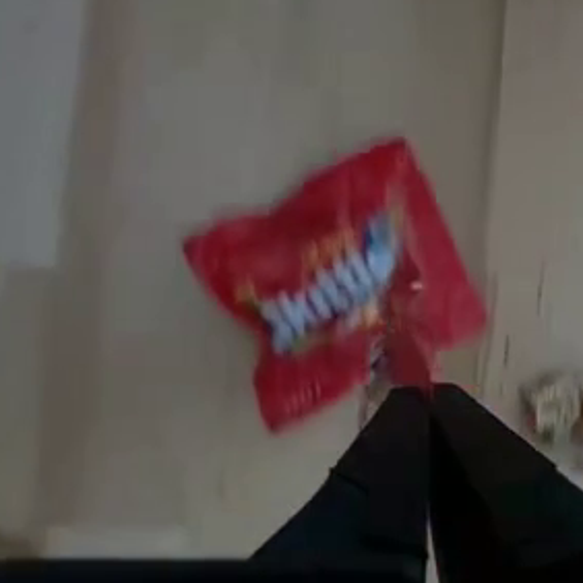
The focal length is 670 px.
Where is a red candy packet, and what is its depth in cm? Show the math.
Location: (333, 271)
Endpoints: (258, 334), (452, 240)
Size in the image = sqrt((452 - 258)**2 + (334 - 240)**2) = 216 px
True size ~ 7.1 cm
Depth = focal length * true size / size in the image = 670 * 7.1 / 216 = 22.0 cm
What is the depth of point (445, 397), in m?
0.100
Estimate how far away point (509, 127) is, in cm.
23.4
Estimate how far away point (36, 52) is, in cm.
20.7
